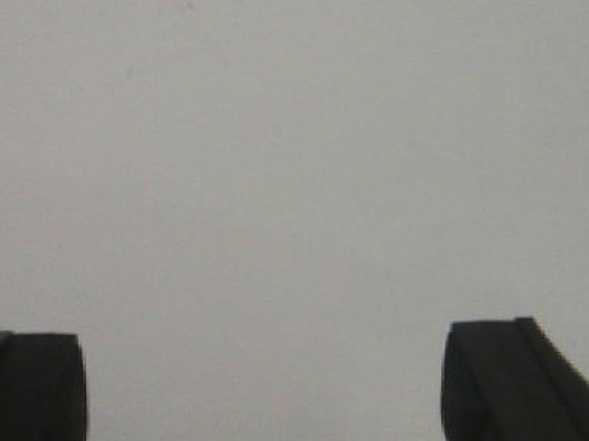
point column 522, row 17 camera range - 70.5 centimeters.
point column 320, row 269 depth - 73.5 centimeters.
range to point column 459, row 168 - 72.8 centimeters.
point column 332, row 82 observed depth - 70.3 centimeters.
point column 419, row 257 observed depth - 74.0 centimeters.
